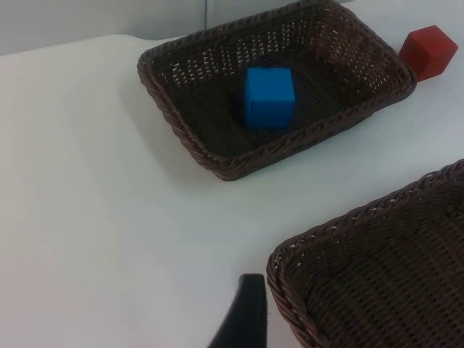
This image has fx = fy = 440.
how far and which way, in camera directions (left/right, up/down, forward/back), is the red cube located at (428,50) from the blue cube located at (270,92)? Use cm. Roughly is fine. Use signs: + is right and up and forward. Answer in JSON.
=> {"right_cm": 22, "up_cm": 7, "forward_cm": 10}
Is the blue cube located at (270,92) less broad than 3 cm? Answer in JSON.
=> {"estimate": false}
